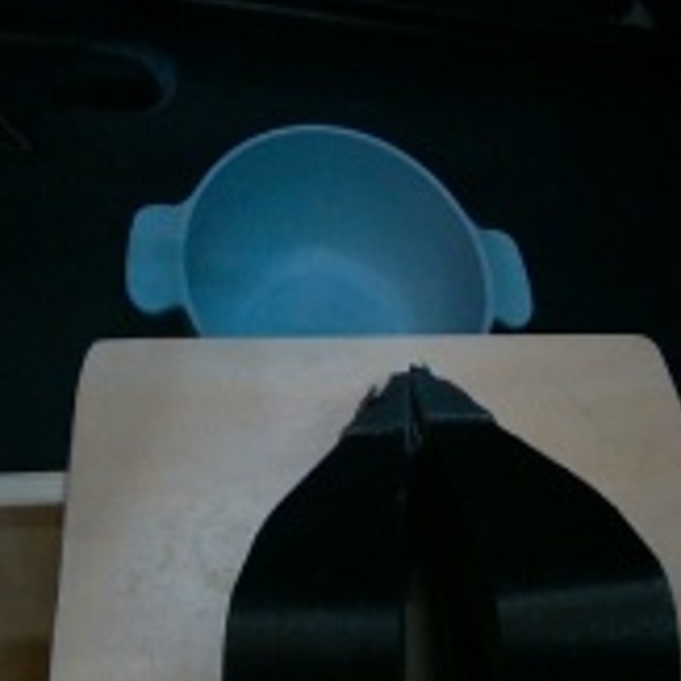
The spot at pixel (290, 591) and the spot at pixel (348, 670): distance?
Options: 2 cm | 1 cm | 3 cm | 4 cm

1 cm

Which is the closer of the two, the spot at pixel (591, 658) or the spot at pixel (336, 503)?
Options: the spot at pixel (591, 658) | the spot at pixel (336, 503)

the spot at pixel (591, 658)

Range to the spot at pixel (290, 591)?
Options: 12 cm | 18 cm | 8 cm

8 cm

